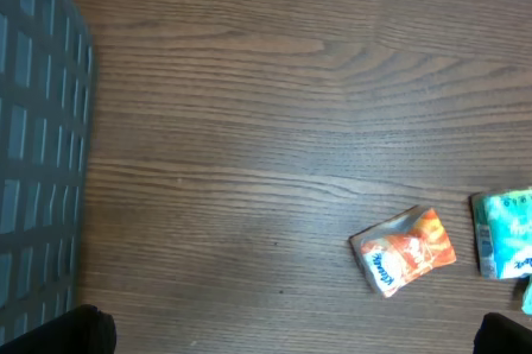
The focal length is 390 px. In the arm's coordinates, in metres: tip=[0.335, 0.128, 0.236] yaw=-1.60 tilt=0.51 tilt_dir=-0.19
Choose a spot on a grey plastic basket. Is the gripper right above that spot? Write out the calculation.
Grey plastic basket: pixel (2, 73)
Going straight down, the gripper lands at: (263, 244)
Gap right in the image ≈ -0.124 m
Gap up in the image ≈ 0.090 m
Image right, in the arm's axes = (cos(yaw), sin(yaw)) = (cos(-1.60), sin(-1.60)) = (-0.029, -1.000)
Image up, in the arm's axes = (-sin(yaw), cos(yaw)) = (1.000, -0.029)
Move = gap right × image right + gap up × image up = -0.124 × (-0.029, -1.000) + 0.090 × (1.000, -0.029) = (0.094, 0.121) m
Target = tip + move = (0.335, 0.128) + (0.094, 0.121) = (0.429, 0.249) m
Length of the move = √(0.094² + 0.121²) = 0.153 m
Lined up (within 0.02 m)? 0.153 ≥ 0.02, so no
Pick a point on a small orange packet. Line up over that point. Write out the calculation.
Small orange packet: pixel (401, 248)
Going straight down, the gripper lands at: (263, 244)
Gap right in the image ≈ 0.112 m
Gap up in the image ≈ 0.000 m
Image right, in the arm's axes = (cos(yaw), sin(yaw)) = (cos(-1.60), sin(-1.60)) = (-0.029, -1.000)
Image up, in the arm's axes = (-sin(yaw), cos(yaw)) = (1.000, -0.029)
Move = gap right × image right + gap up × image up = 0.112 × (-0.029, -1.000) + 0.000 × (1.000, -0.029) = (-0.003, -0.112) m
Target = tip + move = (0.335, 0.128) + (-0.003, -0.112) = (0.332, 0.016) m
Length of the move = √((-0.003)² + (-0.112)²) = 0.112 m
Lined up before the move (within 0.02 m)? 0.112 ≥ 0.02, so no
